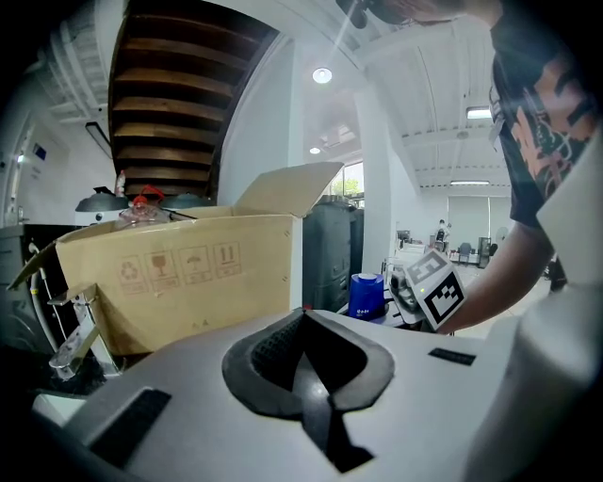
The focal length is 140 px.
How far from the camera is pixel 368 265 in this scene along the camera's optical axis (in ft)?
4.02

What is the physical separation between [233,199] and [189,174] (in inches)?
36.43

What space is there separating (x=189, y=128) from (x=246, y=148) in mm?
850

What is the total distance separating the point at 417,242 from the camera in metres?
4.63

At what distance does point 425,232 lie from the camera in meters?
4.48

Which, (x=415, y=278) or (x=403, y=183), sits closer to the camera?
(x=415, y=278)

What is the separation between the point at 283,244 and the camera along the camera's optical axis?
0.34 metres

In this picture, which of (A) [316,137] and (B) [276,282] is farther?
(A) [316,137]

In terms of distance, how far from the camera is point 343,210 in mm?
1024

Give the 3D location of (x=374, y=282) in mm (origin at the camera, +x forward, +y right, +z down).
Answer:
(190, 105, 62)

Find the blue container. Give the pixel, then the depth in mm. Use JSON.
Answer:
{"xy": [366, 295], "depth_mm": 189}

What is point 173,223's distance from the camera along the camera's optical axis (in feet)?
0.60

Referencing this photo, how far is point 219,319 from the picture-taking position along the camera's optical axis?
260 millimetres

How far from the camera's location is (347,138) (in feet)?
16.50

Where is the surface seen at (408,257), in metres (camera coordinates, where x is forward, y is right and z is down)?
(1.455, 1.262, 0.206)

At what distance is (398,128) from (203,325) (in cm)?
319.0

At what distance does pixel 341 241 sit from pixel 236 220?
89.4 cm

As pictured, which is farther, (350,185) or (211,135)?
(350,185)
